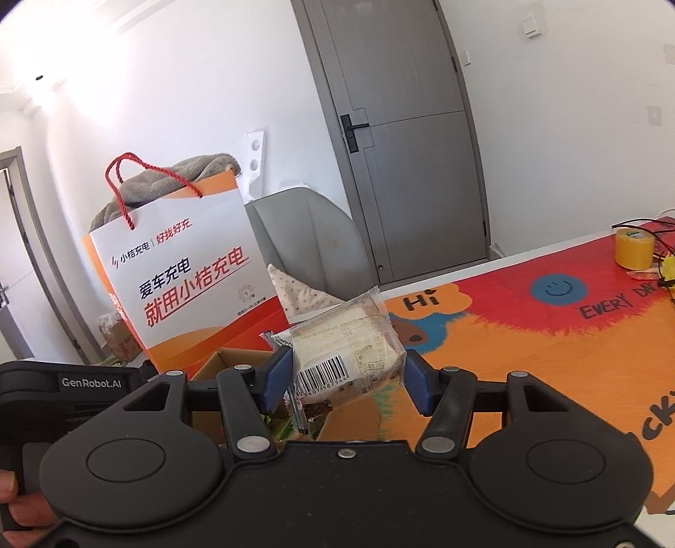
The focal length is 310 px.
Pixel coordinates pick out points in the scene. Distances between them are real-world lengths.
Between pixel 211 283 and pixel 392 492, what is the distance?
14.72 inches

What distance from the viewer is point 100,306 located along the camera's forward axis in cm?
210.1

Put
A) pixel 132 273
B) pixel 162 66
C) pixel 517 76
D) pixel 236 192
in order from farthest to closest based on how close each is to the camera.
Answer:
pixel 162 66 → pixel 517 76 → pixel 236 192 → pixel 132 273

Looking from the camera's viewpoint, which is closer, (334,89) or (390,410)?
(390,410)

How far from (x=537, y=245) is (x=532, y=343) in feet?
4.211

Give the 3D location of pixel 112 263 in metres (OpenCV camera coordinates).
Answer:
(-0.264, -0.017, 0.283)

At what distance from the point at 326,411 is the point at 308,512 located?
0.091 m

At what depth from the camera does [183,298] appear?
13.70 inches

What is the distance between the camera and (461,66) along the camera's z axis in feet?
4.871

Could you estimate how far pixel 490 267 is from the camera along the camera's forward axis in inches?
20.02

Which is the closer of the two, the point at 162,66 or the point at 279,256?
the point at 279,256

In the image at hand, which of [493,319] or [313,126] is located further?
[313,126]

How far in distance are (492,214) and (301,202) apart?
1.407m

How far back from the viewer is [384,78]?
1.546m

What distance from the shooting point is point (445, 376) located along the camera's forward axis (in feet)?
0.311

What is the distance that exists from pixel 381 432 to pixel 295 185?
66.36 inches

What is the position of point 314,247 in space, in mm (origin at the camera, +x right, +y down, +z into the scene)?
(-95, -93, 938)

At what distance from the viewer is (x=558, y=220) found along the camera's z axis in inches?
43.83

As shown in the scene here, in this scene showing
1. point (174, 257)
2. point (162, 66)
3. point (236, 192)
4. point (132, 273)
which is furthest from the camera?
point (162, 66)

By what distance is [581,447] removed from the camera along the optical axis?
0.045m

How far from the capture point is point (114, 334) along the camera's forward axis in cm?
191.0

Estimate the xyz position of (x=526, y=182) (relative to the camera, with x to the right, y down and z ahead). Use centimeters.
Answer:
(87.1, -46.2, 129.8)

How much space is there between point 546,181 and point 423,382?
4.596 ft
